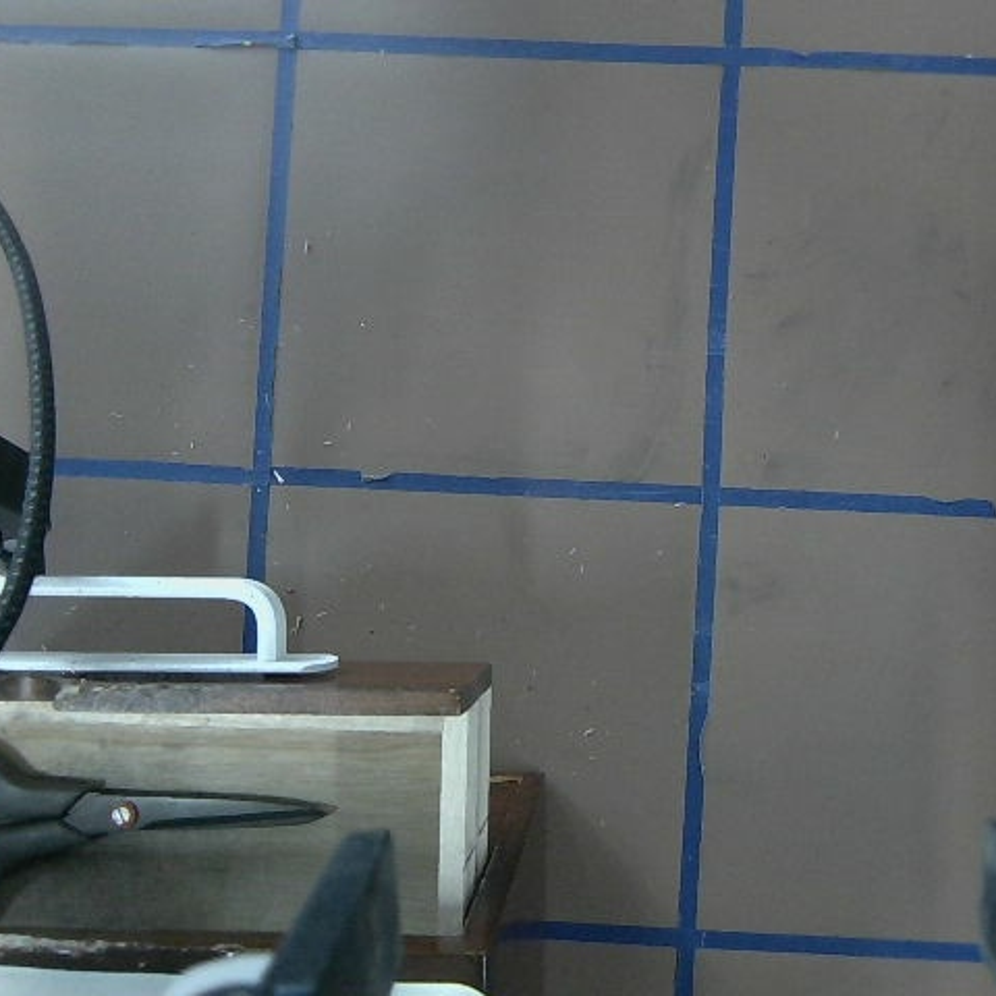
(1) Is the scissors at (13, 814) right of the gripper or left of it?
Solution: To grasp the scissors at (13, 814), the jaws have to slide left.
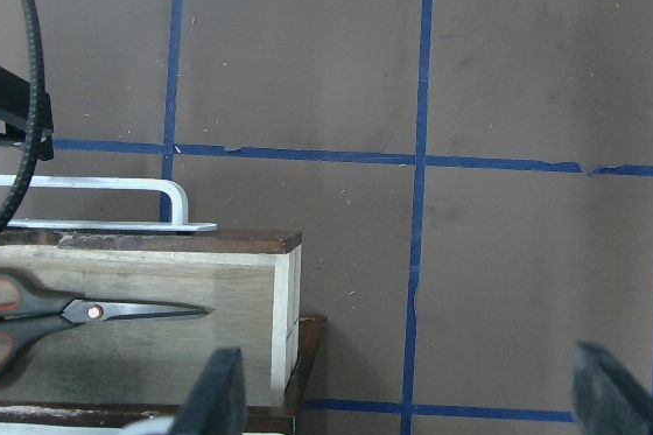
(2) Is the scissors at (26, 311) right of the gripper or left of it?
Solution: To grasp the scissors at (26, 311), the jaws have to slide left.
